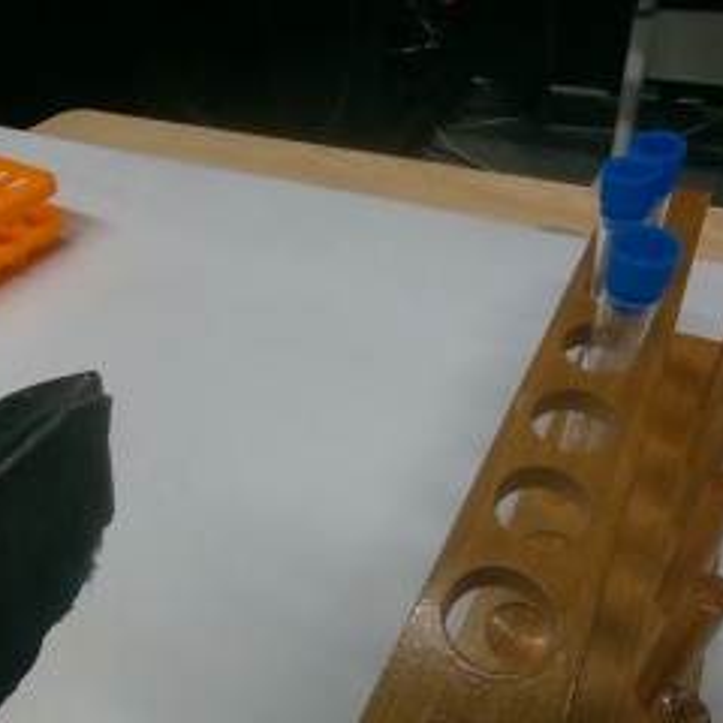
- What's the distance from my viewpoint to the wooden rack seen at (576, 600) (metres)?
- 0.135 m
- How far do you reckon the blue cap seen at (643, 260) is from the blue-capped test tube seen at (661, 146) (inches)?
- 2.6 in
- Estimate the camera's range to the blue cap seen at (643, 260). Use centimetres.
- 15.6 cm
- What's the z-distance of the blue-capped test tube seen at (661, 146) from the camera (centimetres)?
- 20.1 cm
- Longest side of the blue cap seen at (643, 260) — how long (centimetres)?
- 2.0 cm
